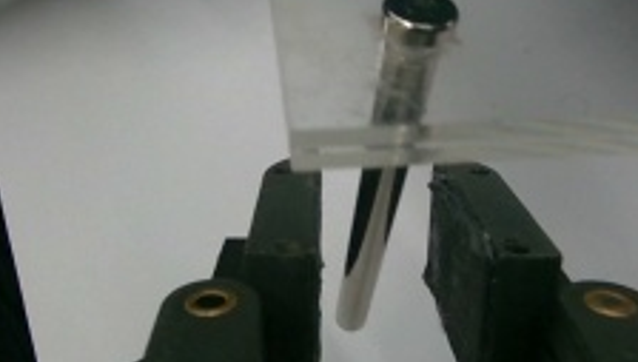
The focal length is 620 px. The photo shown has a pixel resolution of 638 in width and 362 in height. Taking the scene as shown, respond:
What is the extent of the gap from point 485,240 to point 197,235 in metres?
0.124

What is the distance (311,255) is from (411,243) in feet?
0.318

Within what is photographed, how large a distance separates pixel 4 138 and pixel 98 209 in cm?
6.7

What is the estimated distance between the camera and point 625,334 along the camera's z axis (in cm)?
6.3

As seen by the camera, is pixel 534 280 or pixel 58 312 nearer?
pixel 534 280

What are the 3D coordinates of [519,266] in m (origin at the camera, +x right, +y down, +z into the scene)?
(0.023, 0.010, 0.070)

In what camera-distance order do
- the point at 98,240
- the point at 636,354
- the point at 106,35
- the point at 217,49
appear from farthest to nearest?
1. the point at 106,35
2. the point at 217,49
3. the point at 98,240
4. the point at 636,354

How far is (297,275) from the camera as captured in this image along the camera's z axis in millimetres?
73

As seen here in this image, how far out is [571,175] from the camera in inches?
6.62

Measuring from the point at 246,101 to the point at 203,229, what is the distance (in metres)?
0.054

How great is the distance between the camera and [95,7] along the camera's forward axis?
0.940ft

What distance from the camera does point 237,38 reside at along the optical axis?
24.4cm

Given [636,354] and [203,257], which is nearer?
[636,354]

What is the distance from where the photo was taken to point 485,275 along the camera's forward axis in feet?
0.238

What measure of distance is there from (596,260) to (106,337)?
0.130 metres

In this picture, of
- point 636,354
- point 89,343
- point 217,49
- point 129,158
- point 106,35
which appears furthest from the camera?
point 106,35

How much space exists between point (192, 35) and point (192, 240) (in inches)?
4.07

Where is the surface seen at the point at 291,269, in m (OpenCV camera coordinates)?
(-0.003, 0.010, 0.073)

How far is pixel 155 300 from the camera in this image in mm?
175

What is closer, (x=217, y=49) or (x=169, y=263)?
(x=169, y=263)

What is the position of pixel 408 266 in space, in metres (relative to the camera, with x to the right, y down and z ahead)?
(0.024, 0.022, 0.163)

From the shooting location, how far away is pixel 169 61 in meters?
0.245

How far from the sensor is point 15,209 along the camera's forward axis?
212 millimetres
